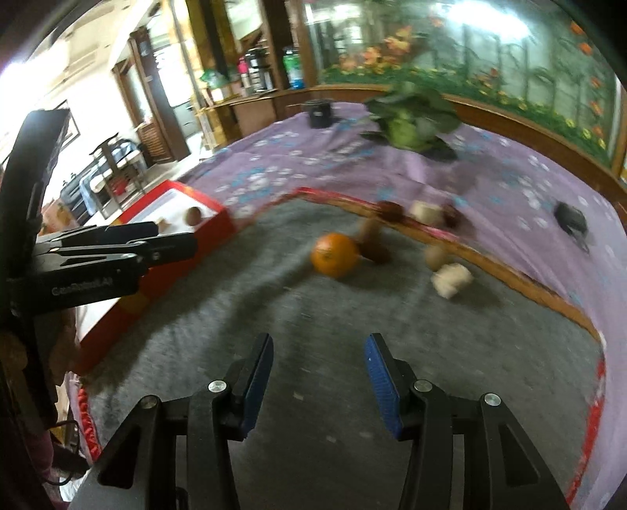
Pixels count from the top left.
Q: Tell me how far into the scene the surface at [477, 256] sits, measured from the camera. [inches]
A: Roughly 6.8 inches.
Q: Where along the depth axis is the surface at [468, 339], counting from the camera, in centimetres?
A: The depth is 13.9 centimetres.
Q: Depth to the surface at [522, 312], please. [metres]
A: Roughly 0.137 metres from the viewpoint.
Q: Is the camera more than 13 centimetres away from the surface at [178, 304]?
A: Yes
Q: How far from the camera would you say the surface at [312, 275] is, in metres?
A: 0.194 metres.
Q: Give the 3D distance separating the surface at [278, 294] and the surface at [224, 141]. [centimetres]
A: My estimate is 219.6 centimetres.
